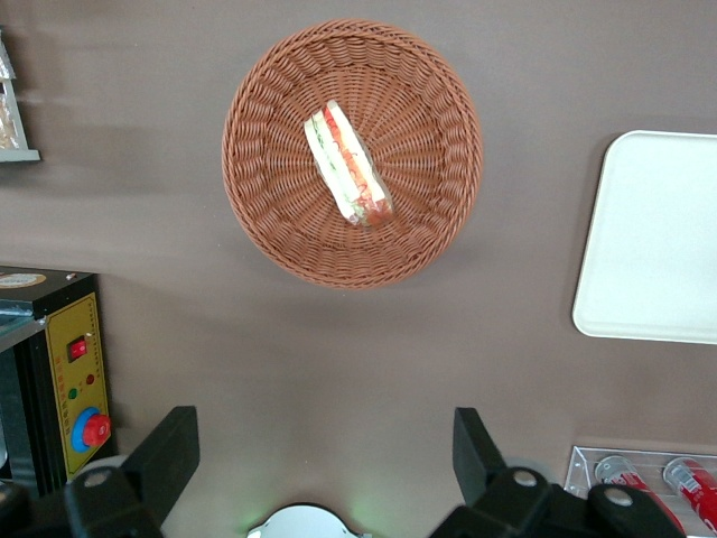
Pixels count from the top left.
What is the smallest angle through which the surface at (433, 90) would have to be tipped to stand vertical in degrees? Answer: 28
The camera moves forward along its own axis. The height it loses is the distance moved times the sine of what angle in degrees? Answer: 74
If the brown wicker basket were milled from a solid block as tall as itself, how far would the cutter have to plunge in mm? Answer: 47
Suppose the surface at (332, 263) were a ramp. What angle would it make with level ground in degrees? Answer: 56
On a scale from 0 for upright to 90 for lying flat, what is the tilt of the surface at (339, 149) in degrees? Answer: 53
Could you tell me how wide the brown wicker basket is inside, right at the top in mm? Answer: 274
